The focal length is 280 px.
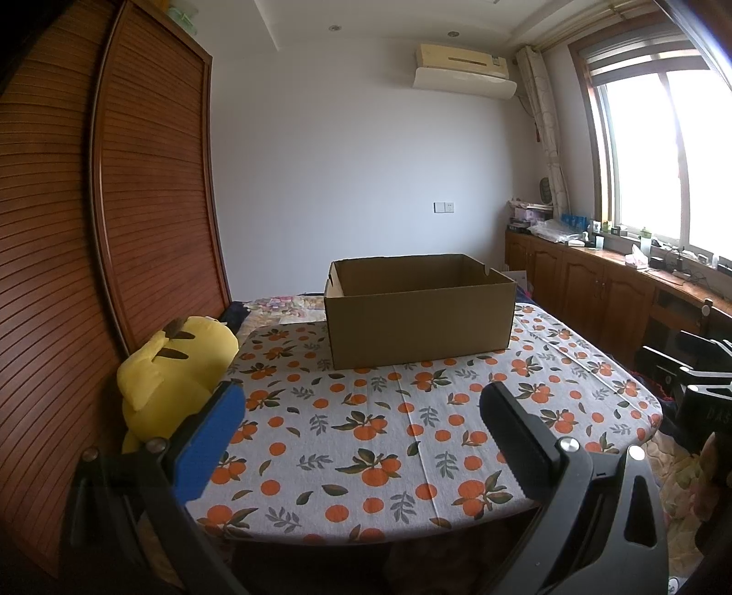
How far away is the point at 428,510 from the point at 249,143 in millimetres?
2400

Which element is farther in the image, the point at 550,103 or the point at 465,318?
the point at 550,103

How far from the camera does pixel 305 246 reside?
218.7cm

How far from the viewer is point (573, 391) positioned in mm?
316

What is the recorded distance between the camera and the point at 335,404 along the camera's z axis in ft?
1.18

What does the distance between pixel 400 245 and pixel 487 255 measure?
806mm

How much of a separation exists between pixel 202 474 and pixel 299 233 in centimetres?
221.5

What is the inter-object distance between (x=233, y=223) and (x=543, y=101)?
2745 mm

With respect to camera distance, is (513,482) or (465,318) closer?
(513,482)

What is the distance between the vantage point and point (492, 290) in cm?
40.4

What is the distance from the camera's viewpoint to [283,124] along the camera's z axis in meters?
1.81

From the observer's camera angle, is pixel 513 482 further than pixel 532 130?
No

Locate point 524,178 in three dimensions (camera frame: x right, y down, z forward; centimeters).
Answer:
(144.9, -113.2, 205.4)

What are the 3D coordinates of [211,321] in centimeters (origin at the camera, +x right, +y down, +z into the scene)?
(-40.7, 4.7, 67.1)

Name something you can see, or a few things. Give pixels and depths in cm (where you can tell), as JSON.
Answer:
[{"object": "slatted wooden wardrobe", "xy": [115, 206]}, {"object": "orange-fruit cloth", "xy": [380, 412], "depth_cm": 34.1}, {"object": "open brown cardboard box", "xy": [419, 321], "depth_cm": 41.2}, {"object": "yellow plush toy", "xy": [174, 371], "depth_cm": 52.7}]

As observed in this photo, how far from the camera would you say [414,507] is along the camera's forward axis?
0.674ft

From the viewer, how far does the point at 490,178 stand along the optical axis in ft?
6.75

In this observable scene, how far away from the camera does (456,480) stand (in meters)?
0.23
